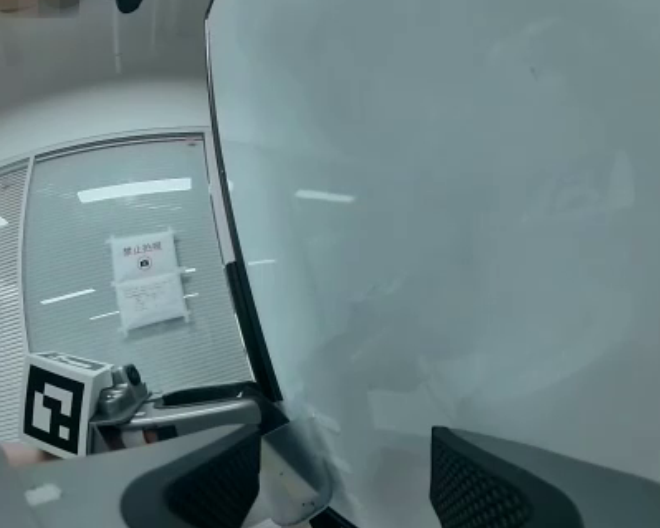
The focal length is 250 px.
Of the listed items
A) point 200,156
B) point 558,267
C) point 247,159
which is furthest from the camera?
point 200,156

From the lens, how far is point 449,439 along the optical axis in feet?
0.211

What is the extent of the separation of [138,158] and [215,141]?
1.425 meters

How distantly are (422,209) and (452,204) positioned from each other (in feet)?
0.044

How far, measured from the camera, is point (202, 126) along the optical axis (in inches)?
58.76

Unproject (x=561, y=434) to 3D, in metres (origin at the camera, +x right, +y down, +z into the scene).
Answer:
(0.084, 0.057, 0.055)

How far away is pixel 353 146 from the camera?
0.424 feet

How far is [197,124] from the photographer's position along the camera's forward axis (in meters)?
1.496

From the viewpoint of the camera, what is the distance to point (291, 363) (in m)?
0.219

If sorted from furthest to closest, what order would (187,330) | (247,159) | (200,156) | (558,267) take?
(200,156)
(187,330)
(247,159)
(558,267)

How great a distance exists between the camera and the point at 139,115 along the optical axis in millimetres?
1342

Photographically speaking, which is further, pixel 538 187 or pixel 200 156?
pixel 200 156

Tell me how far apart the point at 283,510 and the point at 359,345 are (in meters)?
0.168

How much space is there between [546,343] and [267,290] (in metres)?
0.222

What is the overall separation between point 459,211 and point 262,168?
0.596 feet

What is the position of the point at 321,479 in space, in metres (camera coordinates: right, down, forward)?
(-0.009, 0.189, 0.172)

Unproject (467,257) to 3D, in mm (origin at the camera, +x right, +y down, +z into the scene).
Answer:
(51, -4, 87)

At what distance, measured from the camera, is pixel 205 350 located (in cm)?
112.3

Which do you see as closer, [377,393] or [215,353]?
[377,393]

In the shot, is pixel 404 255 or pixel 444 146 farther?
pixel 404 255

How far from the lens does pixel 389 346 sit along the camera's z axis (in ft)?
0.401

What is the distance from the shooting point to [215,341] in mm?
1159

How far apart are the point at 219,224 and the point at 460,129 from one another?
145.2cm
